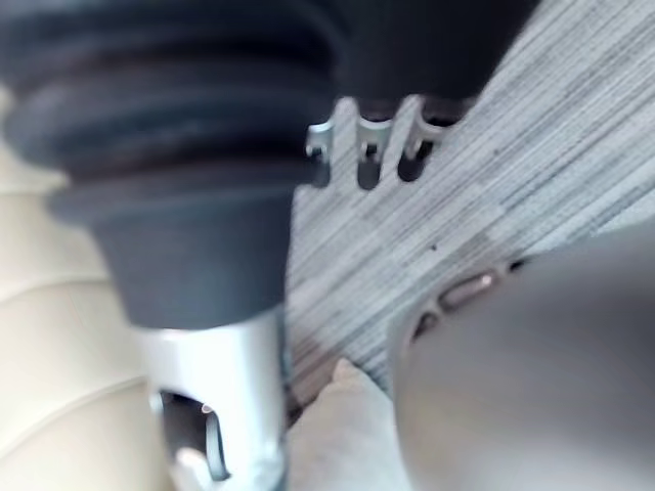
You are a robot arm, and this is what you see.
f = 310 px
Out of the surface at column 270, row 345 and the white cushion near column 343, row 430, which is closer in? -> It's the surface at column 270, row 345.
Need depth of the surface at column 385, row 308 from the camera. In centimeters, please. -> Its depth is about 55.6 cm.
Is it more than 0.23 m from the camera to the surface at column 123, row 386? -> yes
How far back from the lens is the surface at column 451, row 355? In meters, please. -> About 0.093 m.
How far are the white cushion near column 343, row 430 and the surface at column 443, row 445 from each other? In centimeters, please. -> 42.4 cm
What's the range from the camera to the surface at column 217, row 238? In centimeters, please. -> Roughly 5.7 cm from the viewpoint.
